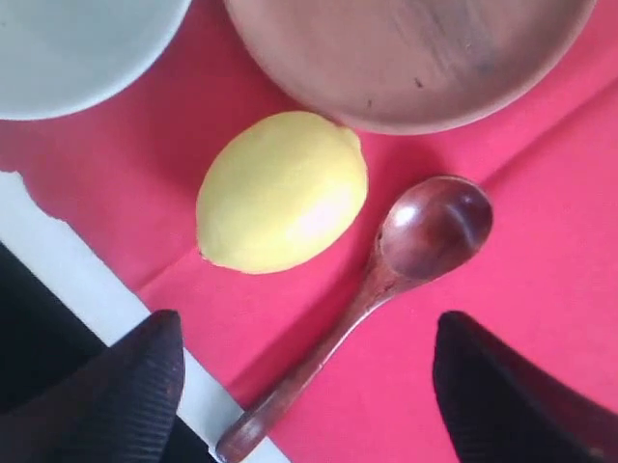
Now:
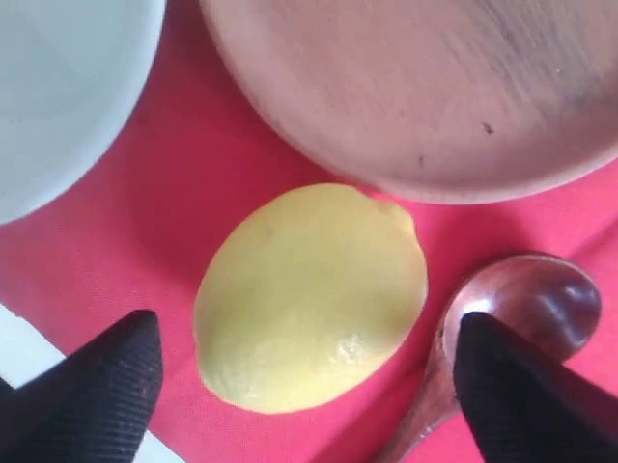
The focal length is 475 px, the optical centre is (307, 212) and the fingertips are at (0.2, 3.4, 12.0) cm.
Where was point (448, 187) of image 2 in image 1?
[387, 122]
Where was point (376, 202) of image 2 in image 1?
[334, 125]
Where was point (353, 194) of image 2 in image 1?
[319, 119]
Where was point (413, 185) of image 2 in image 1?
[362, 119]
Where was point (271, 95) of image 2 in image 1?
[264, 46]
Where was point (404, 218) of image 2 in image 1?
[353, 139]
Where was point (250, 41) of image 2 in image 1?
[251, 5]
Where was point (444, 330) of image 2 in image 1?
[382, 235]
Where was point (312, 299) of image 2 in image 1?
[283, 182]
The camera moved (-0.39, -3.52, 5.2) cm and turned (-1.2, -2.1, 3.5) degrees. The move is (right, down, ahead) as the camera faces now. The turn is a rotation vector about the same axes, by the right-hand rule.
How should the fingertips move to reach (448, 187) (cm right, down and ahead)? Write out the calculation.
Match in image 1: (387, 122)
Lens distortion: small
Without the rotation = (387, 122) rotated by (1.2, 2.1, -3.5) degrees = (399, 106)
Disparity in y = 106 - 187 = -81 px
Pixels from centre = 106 - 212 = -106 px
Depth = (focal length * move down - pixels from centre * move ahead) / disparity = (475 * (-3.52) - (-106) * 5.2) / (-81) = (-1672 - (-551.2)) / (-81) = -1120.8 / (-81) = 13.8 cm
Right of the camera = (x - centre x) * depth / focal length = (448 - 307) * 13.8 / 475 = 4.1 cm
Down from the camera = (y - centre y) * depth / focal length = (187 - 212) * 13.8 / 475 = -0.7 cm
Offset = (right, down, depth) - fingertips = (4.1, -0.7, 13.8) - (0.2, 3.4, 12.0) = (3.9, -4.1, 1.8) cm
Between the fingers? no
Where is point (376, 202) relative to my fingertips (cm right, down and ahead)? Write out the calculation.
Match in image 1: (334, 125)
Lens distortion: small
Without the rotation = (334, 125) rotated by (1.2, 2.1, -3.5) degrees = (346, 112)
Disparity in y = 112 - 202 = -90 px
Pixels from centre = 112 - 212 = -100 px
Depth = (focal length * move down - pixels from centre * move ahead) / disparity = (475 * (-3.52) - (-100) * 5.2) / (-90) = (-1672 - (-520)) / (-90) = -1152 / (-90) = 12.8 cm
Right of the camera = (x - centre x) * depth / focal length = (376 - 307) * 12.8 / 475 = 1.9 cm
Down from the camera = (y - centre y) * depth / focal length = (202 - 212) * 12.8 / 475 = -0.3 cm
Offset = (right, down, depth) - fingertips = (1.9, -0.3, 12.8) - (0.2, 3.4, 12.0) = (1.7, -3.7, 0.8) cm
Between the fingers? no
